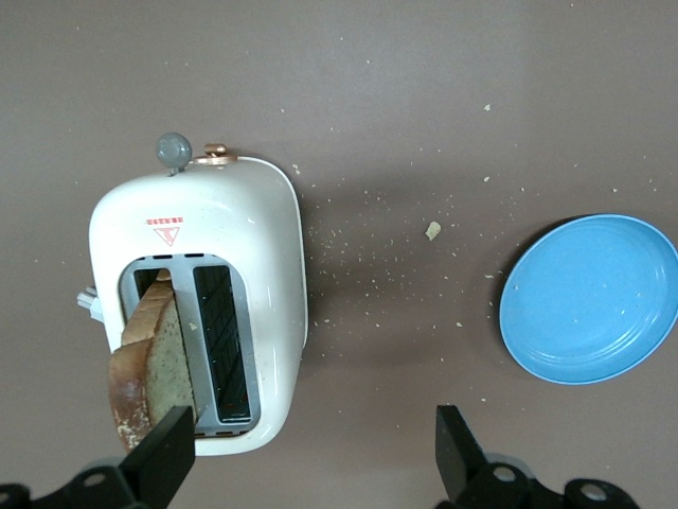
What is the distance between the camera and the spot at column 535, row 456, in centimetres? 52.6 cm
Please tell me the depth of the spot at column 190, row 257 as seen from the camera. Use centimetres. 27.9 cm
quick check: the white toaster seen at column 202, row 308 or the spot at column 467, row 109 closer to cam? the white toaster seen at column 202, row 308
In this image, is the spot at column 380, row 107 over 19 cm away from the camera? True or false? true
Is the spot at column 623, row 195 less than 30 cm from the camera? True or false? false
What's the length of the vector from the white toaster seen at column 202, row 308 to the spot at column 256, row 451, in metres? 0.311 m
